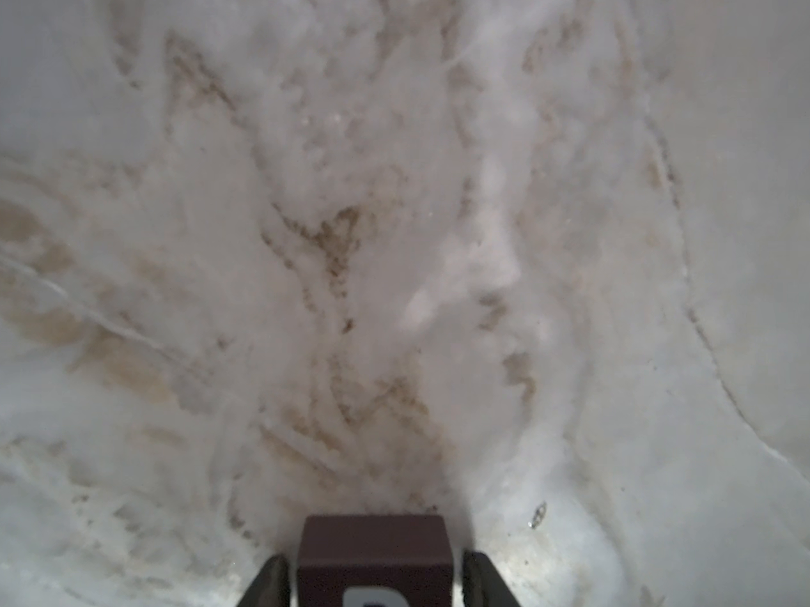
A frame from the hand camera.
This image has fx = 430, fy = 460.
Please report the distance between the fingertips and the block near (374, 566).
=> 2.0cm
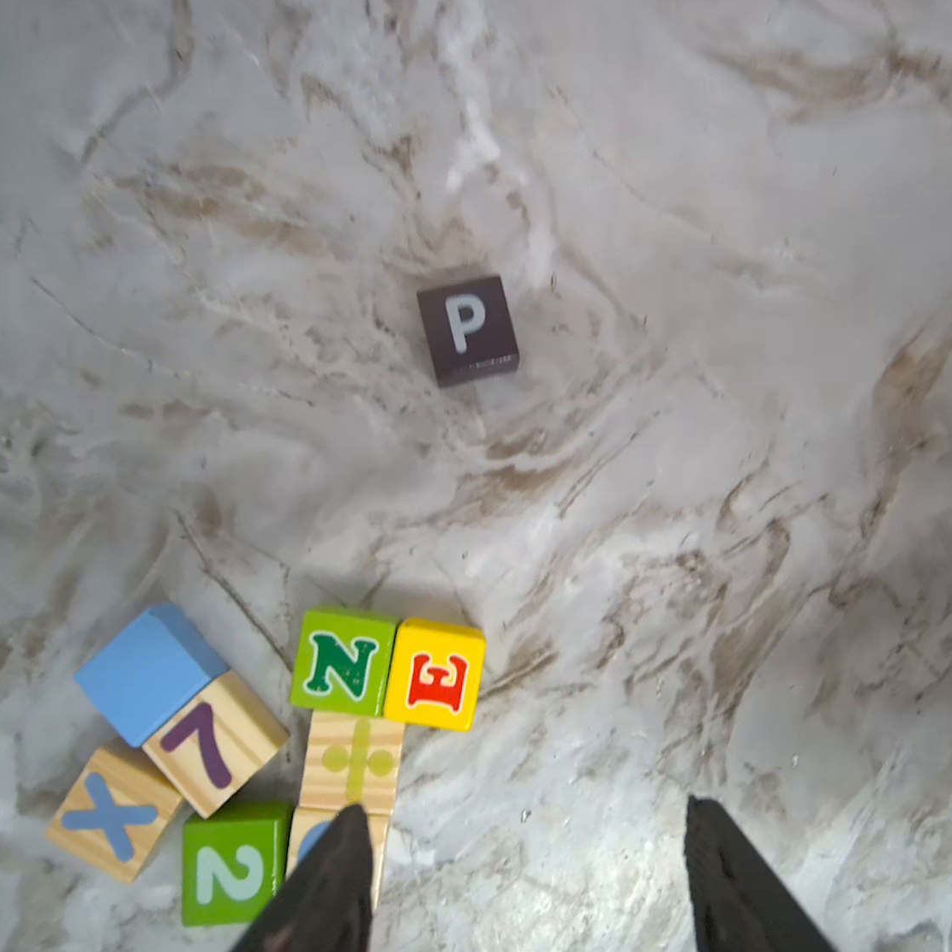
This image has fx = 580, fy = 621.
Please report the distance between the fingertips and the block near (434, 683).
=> 9.6cm
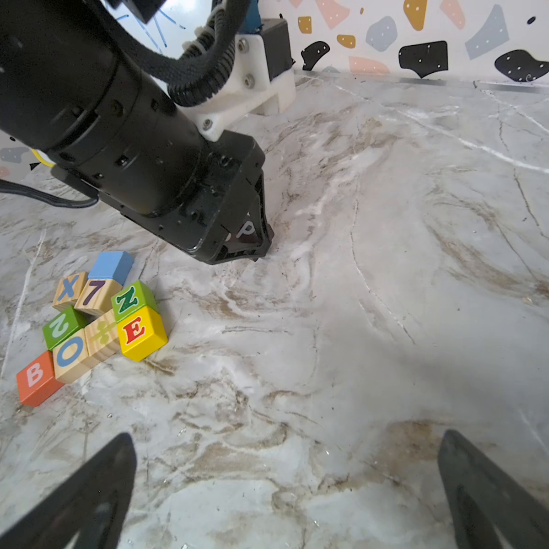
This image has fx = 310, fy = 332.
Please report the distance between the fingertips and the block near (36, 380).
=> 25.3cm
